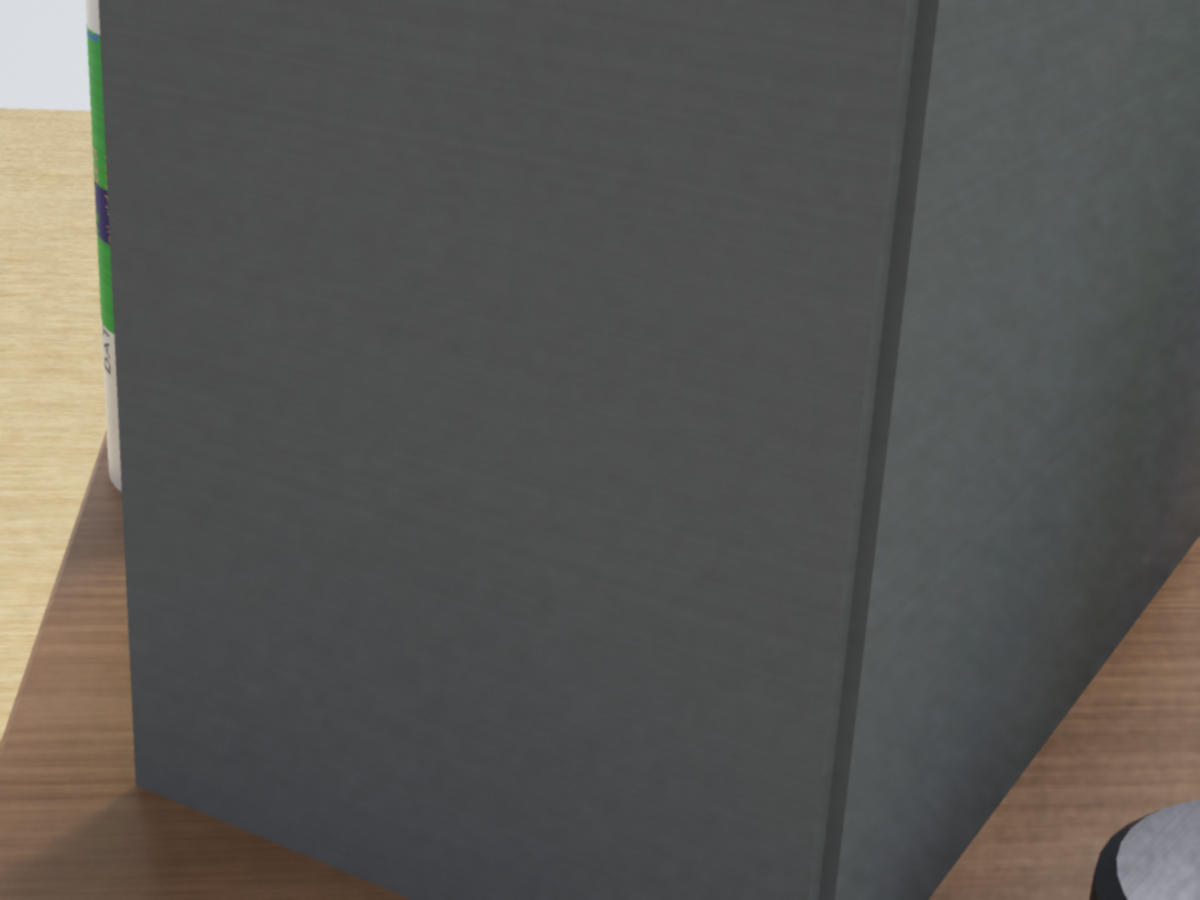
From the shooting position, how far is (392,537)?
0.41 m

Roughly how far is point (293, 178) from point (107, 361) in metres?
0.26

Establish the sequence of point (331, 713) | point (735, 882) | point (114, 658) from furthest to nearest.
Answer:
1. point (114, 658)
2. point (331, 713)
3. point (735, 882)

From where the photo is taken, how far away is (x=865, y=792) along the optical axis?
1.260 feet

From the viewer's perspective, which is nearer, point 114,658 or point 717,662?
point 717,662

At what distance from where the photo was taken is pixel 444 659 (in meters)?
0.41

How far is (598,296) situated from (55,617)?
0.27 metres

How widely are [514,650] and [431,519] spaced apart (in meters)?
0.03

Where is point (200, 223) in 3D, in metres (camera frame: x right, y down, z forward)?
(-0.086, -0.049, 0.408)

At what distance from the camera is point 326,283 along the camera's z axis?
1.297ft

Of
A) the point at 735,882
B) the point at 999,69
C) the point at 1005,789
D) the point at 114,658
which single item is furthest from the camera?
the point at 114,658

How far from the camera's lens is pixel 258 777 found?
1.485 ft

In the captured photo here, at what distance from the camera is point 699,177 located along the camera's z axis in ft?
1.12

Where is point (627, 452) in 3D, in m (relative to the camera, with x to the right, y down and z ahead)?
(0.005, 0.000, 0.369)

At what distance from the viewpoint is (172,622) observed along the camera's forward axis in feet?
1.48

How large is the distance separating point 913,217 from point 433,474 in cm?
12.1

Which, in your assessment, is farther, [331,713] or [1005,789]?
[1005,789]

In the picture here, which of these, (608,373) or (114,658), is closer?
(608,373)

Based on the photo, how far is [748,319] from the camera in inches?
13.64

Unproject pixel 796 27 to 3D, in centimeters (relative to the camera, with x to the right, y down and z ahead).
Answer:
(3.4, -7.3, 32.4)

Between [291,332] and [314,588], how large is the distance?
0.06m

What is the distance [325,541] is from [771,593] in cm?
10.9

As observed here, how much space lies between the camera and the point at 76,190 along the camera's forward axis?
13.918 feet
